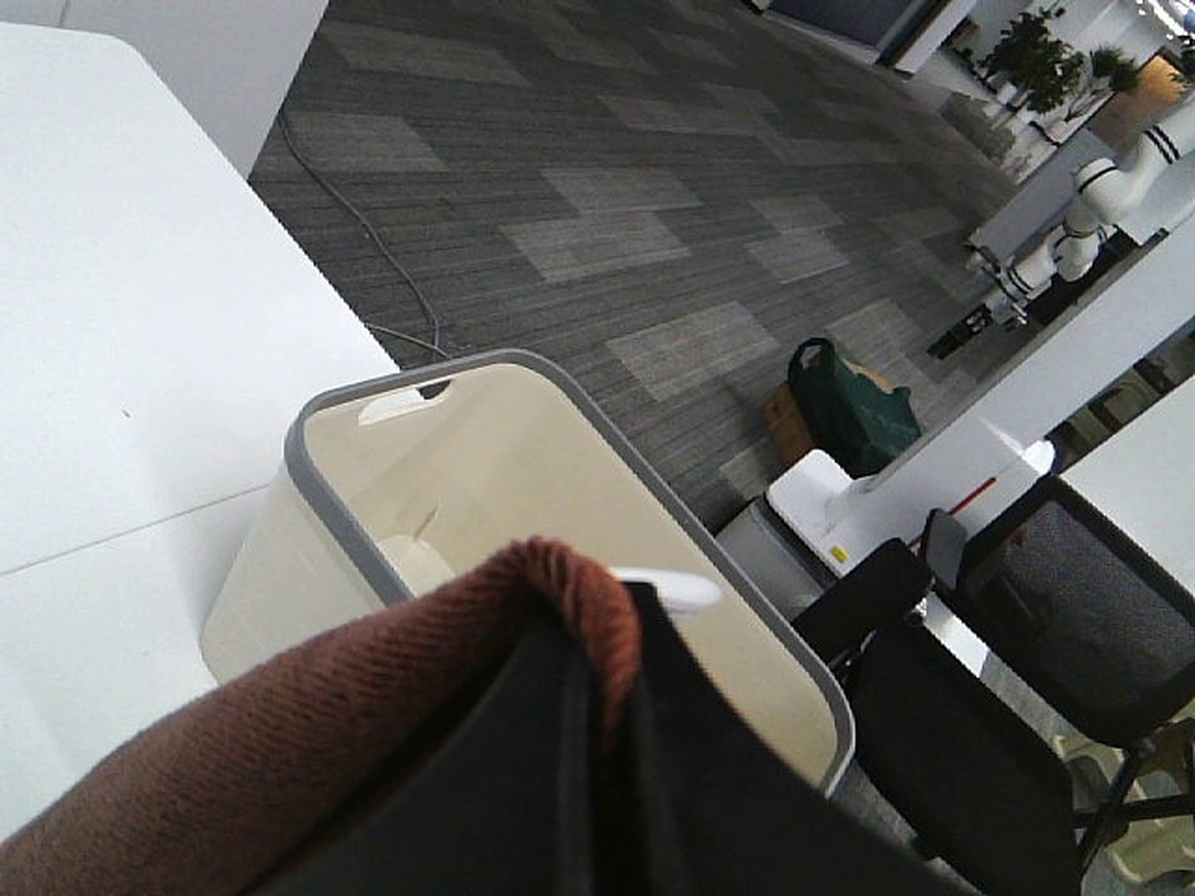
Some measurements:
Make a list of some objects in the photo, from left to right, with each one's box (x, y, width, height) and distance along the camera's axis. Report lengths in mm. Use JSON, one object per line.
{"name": "beige storage bin", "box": [202, 351, 651, 435], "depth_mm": 694}
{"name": "dark green bag", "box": [788, 338, 133, 140], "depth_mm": 2540}
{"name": "black office chair", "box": [794, 478, 401, 418], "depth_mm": 1597}
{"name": "green potted plant", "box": [982, 9, 101, 105], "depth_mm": 6676}
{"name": "green potted plant", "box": [1062, 45, 79, 76], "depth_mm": 6338}

